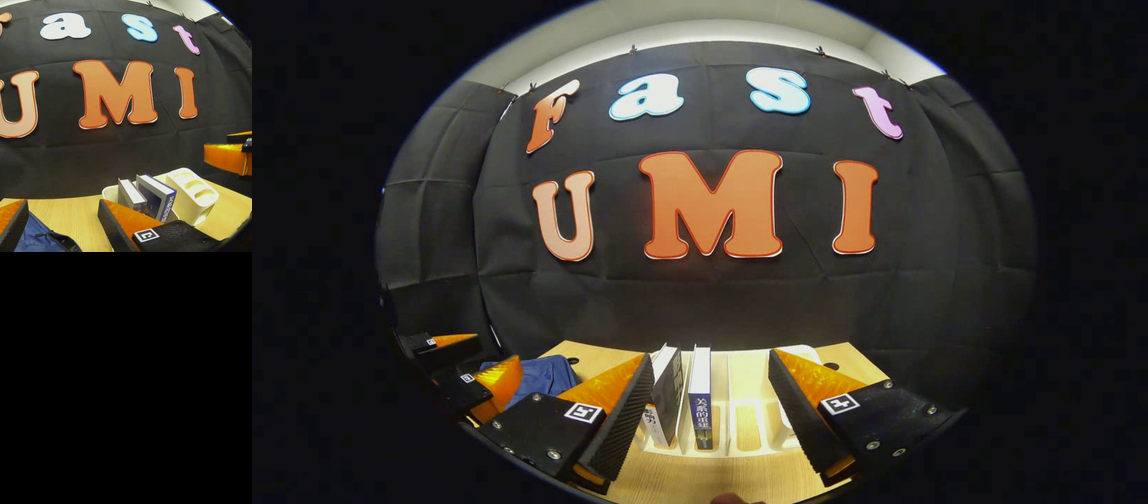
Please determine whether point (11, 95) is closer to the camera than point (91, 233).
no
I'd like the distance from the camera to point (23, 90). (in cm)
Estimated at 47.3 cm.
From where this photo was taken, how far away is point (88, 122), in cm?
It's roughly 58.3 cm from the lens.
